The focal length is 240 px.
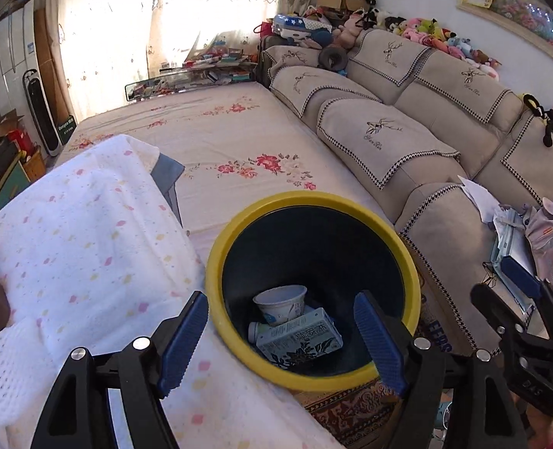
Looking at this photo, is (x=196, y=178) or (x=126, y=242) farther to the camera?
(x=196, y=178)

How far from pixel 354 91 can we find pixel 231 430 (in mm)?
1635

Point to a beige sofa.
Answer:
(395, 136)

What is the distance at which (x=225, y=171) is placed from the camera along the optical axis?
3.502 feet

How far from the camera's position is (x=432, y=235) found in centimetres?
69.6

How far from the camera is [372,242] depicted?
0.30m

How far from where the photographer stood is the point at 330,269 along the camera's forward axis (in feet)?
1.17

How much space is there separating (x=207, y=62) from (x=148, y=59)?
0.67 m

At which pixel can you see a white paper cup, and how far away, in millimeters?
(281, 304), 356 millimeters

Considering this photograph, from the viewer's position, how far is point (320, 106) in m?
1.22

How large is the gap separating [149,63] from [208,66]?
704 mm

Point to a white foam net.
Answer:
(7, 367)

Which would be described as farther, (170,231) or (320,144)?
(320,144)

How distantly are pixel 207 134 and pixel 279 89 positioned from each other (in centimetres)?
71.1

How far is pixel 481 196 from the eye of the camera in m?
0.69

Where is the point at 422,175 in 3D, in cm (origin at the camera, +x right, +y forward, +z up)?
(56.6, 78.5, 19.8)

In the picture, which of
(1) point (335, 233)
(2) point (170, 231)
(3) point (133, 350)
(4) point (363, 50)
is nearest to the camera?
(3) point (133, 350)

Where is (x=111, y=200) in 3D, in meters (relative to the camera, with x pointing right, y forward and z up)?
(-0.170, 0.202, 0.027)

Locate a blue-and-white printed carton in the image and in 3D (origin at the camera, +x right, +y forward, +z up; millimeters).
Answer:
(300, 339), at (37, 334, -176)

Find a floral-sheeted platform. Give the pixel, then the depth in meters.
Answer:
(222, 136), 1.284 meters

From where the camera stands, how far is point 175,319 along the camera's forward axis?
0.09 m

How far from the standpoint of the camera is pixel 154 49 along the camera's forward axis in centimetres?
169.3
